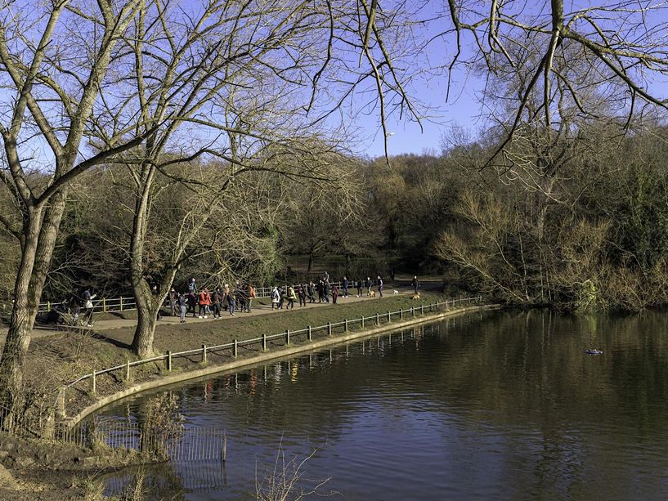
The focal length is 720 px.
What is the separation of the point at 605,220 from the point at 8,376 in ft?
127

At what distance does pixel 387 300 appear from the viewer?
141 ft

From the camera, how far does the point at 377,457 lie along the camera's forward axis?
1397cm

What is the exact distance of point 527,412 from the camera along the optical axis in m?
17.4

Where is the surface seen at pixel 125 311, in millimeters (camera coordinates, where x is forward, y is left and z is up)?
(30403, 8595, -2543)

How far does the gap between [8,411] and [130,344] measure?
1042cm

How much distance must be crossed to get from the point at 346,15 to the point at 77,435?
38.3 ft

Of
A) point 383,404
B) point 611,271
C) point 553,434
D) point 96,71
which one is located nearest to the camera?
point 96,71

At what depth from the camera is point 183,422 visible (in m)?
15.5

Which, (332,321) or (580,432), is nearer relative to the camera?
(580,432)

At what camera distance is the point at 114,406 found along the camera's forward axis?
18162mm

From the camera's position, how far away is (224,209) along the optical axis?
18.7m

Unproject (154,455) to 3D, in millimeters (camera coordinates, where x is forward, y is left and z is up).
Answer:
(13230, 3236, -3713)

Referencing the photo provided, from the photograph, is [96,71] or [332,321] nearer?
[96,71]

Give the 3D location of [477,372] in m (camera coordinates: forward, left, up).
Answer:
(23.02, -4.66, -3.96)

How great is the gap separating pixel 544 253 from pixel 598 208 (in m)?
4.77

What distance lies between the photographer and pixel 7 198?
2460 cm

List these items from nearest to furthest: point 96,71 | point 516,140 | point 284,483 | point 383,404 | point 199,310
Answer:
1. point 516,140
2. point 284,483
3. point 96,71
4. point 383,404
5. point 199,310

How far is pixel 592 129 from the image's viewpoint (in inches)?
190

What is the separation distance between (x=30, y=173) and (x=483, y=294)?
3495 cm

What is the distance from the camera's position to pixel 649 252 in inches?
1708

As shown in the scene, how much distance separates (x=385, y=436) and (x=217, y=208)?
8333 mm

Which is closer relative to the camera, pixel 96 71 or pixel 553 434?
pixel 96 71
